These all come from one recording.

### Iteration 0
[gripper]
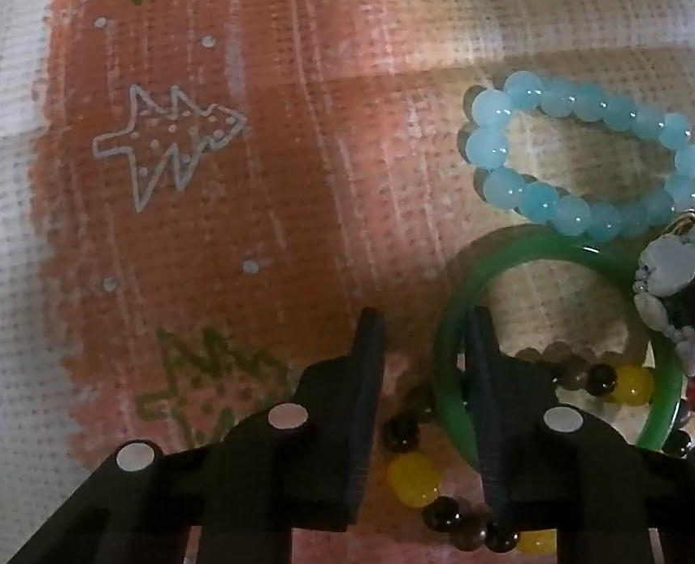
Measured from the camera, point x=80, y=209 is five inches away.
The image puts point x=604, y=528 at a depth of two inches.

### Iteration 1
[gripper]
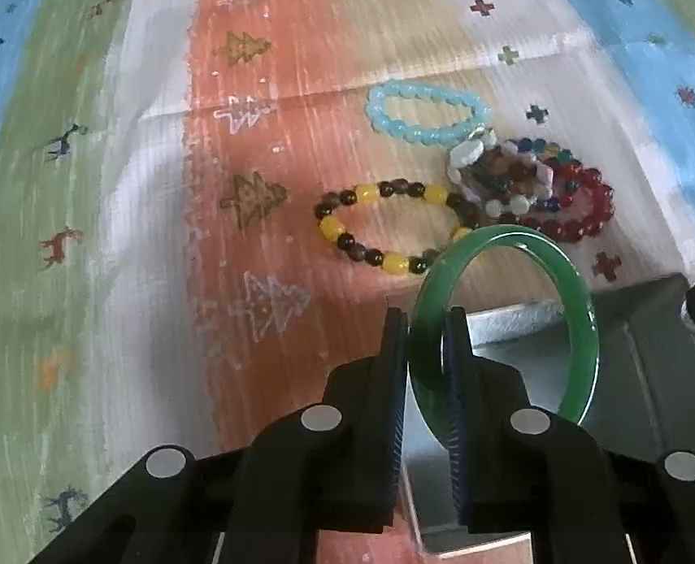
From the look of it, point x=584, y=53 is twelve inches from the camera.
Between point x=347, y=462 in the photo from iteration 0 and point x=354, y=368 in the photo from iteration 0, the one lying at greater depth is point x=354, y=368 in the photo from iteration 0.
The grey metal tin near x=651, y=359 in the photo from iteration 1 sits nine inches from the camera.
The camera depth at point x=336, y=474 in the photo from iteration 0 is three inches.
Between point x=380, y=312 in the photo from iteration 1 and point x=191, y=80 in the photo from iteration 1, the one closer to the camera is point x=380, y=312 in the photo from iteration 1.
